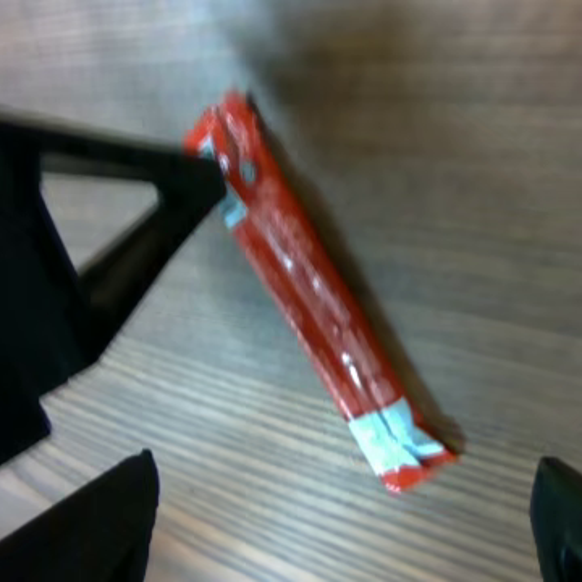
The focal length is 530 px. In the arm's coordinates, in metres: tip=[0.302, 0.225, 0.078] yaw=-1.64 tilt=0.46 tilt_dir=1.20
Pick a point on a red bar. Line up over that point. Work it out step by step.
Red bar: pixel (314, 316)
Going straight down, the gripper lands at: (463, 324)
Error right in the image: about -0.052 m
Error up in the image: about -0.003 m
Image right, in the arm's axes = (cos(yaw), sin(yaw)) = (cos(-1.64), sin(-1.64)) = (-0.069, -0.998)
Image up, in the arm's axes = (-sin(yaw), cos(yaw)) = (0.998, -0.069)
Move = error right * image right + error up * image up = -0.052 * (-0.069, -0.998) + (-0.003) * (0.998, -0.069) = (0.001, 0.052) m
Target = tip + move = (0.302, 0.225) + (0.001, 0.052) = (0.303, 0.277) m
Distance to move = sqrt(0.001^2 + 0.052^2) = 0.052 m
Already lined up (within 0.02 m)? 0.052 >= 0.02, so no
